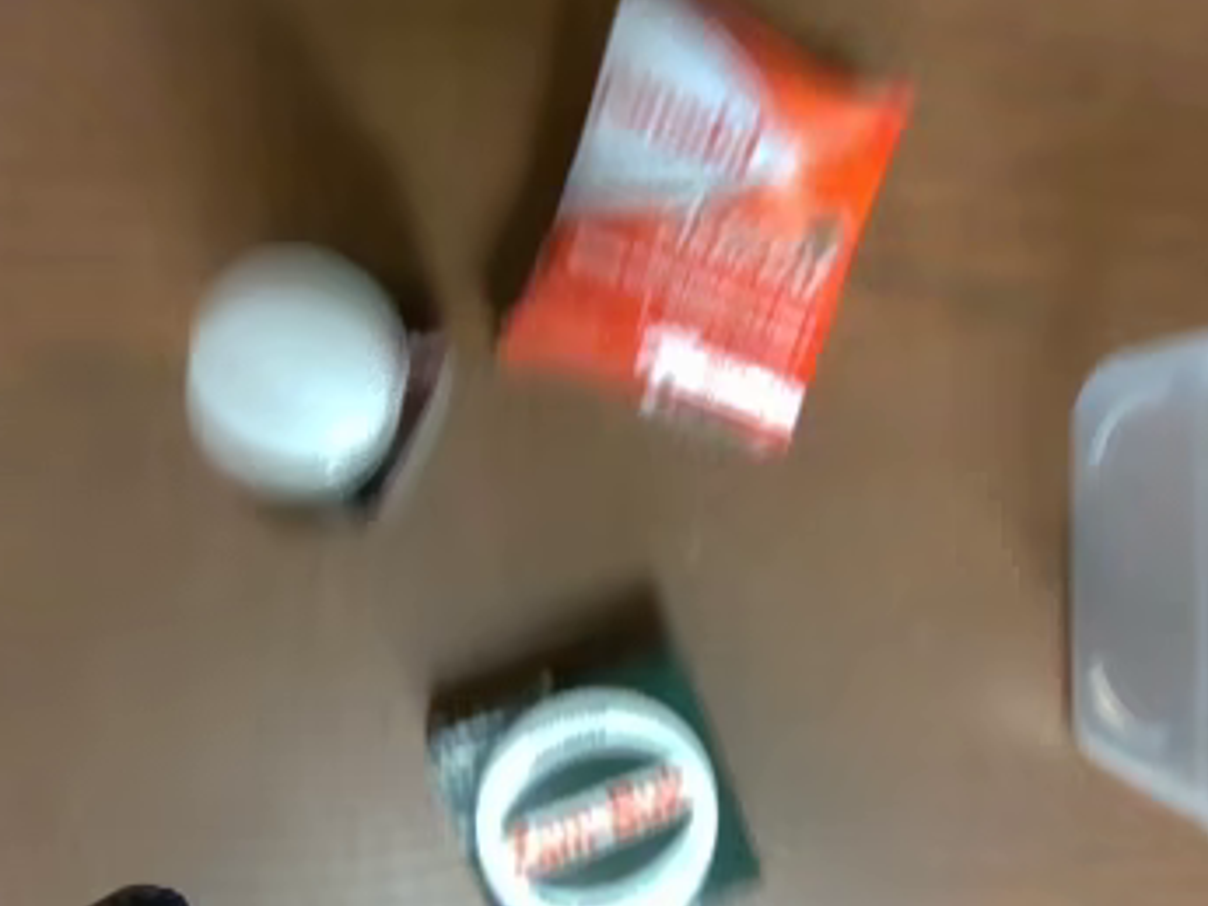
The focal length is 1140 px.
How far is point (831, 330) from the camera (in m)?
0.296
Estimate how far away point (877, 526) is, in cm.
30.2
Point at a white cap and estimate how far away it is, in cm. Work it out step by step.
Position in the image: (295, 341)
Edges: (190, 372), (404, 372)
Span in pixels = 404 - 190 = 214 px
Actual span ~ 3.0 cm
Distance = focal length * actual span / span in pixels = 1140 * 3.0 / 214 = 16.0 cm
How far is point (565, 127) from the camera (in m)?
0.281
